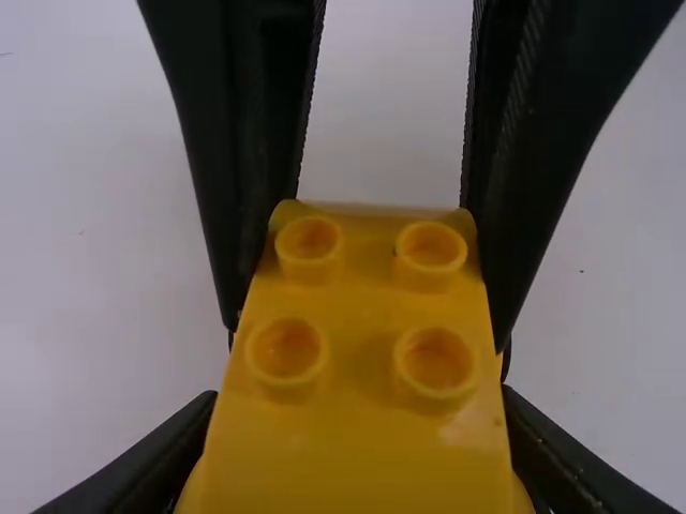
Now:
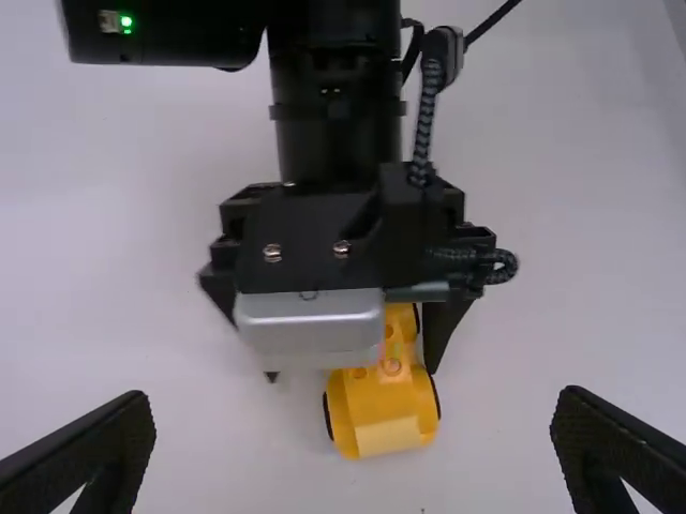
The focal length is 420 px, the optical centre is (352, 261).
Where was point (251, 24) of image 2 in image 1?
moved
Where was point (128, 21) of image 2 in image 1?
moved
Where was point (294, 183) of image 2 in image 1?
moved
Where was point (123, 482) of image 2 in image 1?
on the gripper
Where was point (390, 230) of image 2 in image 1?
moved
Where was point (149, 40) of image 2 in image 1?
moved
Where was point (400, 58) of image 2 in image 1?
moved
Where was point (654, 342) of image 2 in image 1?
out of view
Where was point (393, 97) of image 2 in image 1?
moved
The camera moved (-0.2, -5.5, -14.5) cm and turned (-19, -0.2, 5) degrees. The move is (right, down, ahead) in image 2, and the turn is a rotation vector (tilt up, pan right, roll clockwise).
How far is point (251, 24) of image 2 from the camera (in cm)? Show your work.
Same point in image 1: it moved, so can't triangulate
Estimated depth ≈ 14.5 cm
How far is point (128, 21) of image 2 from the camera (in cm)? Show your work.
Same point in image 1: it moved, so can't triangulate
Estimated depth ≈ 12.9 cm
